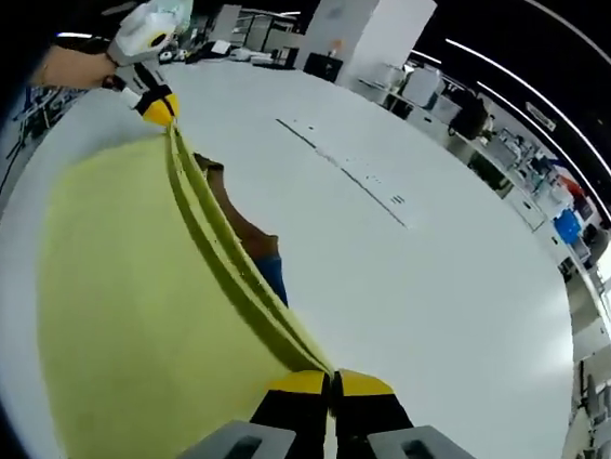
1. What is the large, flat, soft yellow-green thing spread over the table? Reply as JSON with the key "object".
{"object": "cloth"}
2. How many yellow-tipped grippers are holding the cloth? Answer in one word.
Two
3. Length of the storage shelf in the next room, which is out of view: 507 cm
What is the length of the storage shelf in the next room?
It's 507 cm.
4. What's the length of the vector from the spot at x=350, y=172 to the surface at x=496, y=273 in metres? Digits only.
0.258
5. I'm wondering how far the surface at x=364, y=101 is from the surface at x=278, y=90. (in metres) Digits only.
0.394
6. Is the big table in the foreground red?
No, it's white.
